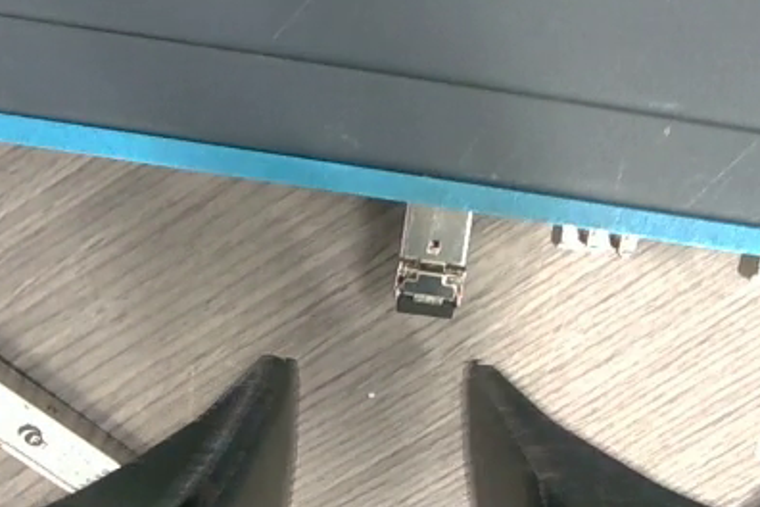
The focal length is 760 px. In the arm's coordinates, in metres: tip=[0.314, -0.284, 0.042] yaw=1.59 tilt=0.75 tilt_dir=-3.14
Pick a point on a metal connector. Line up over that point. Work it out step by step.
Metal connector: pixel (434, 254)
Going straight down, the gripper lands at: (378, 352)
Gap right in the image ≈ 0.013 m
Gap up in the image ≈ 0.023 m
Image right, in the arm's axes = (cos(yaw), sin(yaw)) = (cos(1.59), sin(1.59)) = (-0.019, 1.000)
Image up, in the arm's axes = (-sin(yaw), cos(yaw)) = (-1.000, -0.019)
Move = gap right × image right + gap up × image up = 0.013 × (-0.019, 1.000) + 0.023 × (-1.000, -0.019) = (-0.023, 0.013) m
Goal = tip + move = (0.314, -0.284) + (-0.023, 0.013) = (0.291, -0.271) m
Distance to move = √((-0.023)² + 0.013²) = 0.026 m
Lined up before moving (within 0.02 m)? 0.026 ≥ 0.02, so no
